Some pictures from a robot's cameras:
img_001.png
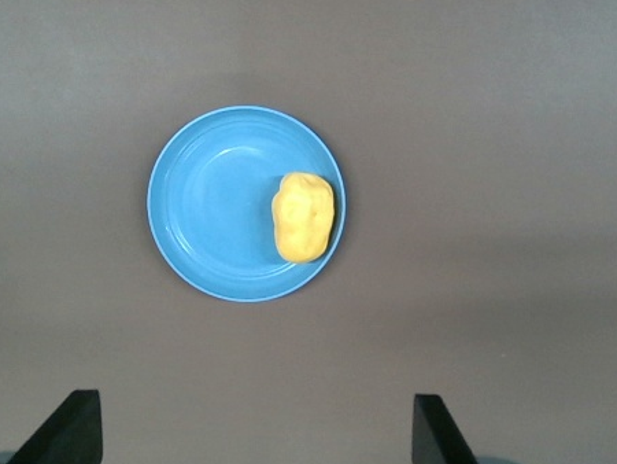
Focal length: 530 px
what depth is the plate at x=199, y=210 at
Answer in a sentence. The camera is separated from the plate at x=199, y=210 by 55.1 cm.
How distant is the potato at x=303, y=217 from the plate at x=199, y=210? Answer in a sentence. In the real scene, the plate at x=199, y=210 and the potato at x=303, y=217 are separated by 11.7 cm, point to point.
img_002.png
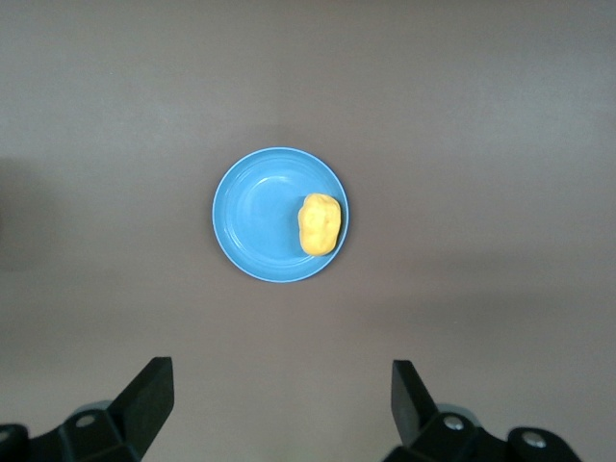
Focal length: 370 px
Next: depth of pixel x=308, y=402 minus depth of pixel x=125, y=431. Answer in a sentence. Pixel x=308, y=402 is more remote from the camera than pixel x=125, y=431 by 50.3 cm.
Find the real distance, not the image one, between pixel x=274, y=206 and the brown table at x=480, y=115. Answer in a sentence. The direct distance between pixel x=274, y=206 and the brown table at x=480, y=115 works out to 33.2 cm.
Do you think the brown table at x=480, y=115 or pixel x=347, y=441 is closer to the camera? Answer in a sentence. The brown table at x=480, y=115 and pixel x=347, y=441 differ in depth, and the closer of them is the brown table at x=480, y=115.
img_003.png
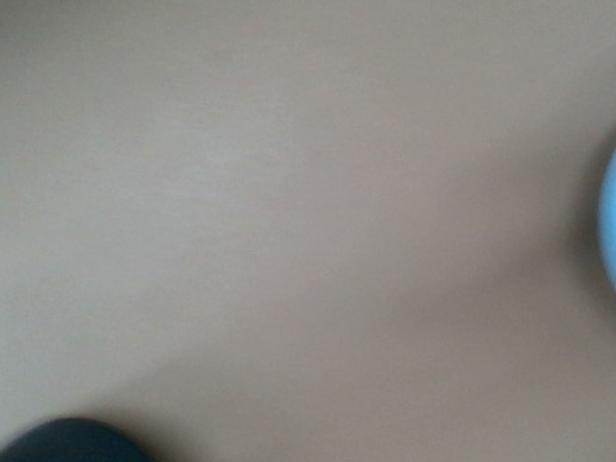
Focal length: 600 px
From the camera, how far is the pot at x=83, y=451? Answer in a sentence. The depth of the pot at x=83, y=451 is 44.0 cm.
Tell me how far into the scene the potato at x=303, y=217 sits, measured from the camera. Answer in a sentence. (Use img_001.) The depth of the potato at x=303, y=217 is 50.8 cm.
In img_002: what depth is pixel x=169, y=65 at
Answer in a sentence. Pixel x=169, y=65 has a depth from the camera of 53.6 cm.
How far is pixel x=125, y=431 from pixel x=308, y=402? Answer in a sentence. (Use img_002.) Pixel x=125, y=431 and pixel x=308, y=402 are 55.2 cm apart.
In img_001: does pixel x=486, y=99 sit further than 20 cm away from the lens Yes
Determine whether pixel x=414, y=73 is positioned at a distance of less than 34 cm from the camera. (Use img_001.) No
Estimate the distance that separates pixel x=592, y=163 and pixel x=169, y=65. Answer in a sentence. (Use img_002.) The actual distance between pixel x=592, y=163 and pixel x=169, y=65 is close to 64.1 cm.
